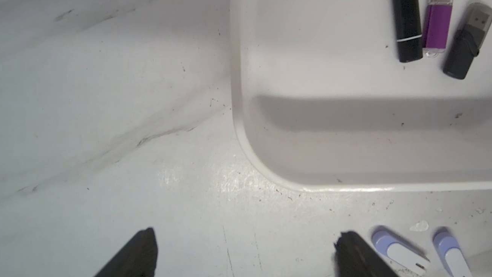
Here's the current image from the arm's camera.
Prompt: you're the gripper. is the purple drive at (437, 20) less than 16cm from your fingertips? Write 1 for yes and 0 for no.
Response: 0

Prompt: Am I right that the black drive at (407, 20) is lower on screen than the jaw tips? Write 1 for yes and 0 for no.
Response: 0

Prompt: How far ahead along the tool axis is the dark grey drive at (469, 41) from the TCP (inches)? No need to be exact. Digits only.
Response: 5

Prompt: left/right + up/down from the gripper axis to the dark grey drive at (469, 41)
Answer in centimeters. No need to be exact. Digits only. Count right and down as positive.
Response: 17, -4

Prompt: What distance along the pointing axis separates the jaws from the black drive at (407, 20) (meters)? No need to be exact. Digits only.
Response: 0.14

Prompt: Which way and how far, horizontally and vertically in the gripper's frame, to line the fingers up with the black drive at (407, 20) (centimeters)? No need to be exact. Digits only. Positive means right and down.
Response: 12, -5

